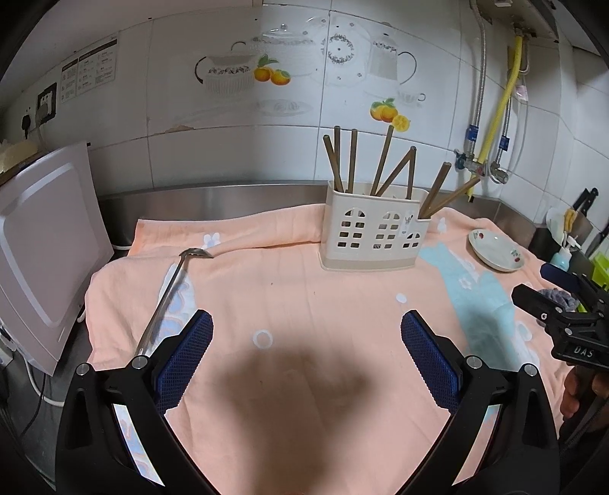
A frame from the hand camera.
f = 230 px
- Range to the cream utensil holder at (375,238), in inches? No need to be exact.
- The cream utensil holder at (375,238) sits 15 inches from the camera.
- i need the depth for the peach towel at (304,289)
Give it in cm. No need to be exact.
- The peach towel at (304,289) lies at roughly 36 centimeters from the camera.
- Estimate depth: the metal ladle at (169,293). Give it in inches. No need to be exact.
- The distance from the camera to the metal ladle at (169,293) is 12 inches.
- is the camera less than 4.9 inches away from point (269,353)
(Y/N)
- N.
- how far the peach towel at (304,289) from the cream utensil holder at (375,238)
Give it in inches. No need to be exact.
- The Euclidean distance from the peach towel at (304,289) to the cream utensil holder at (375,238) measures 6 inches.
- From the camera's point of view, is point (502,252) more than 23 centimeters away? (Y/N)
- Y.
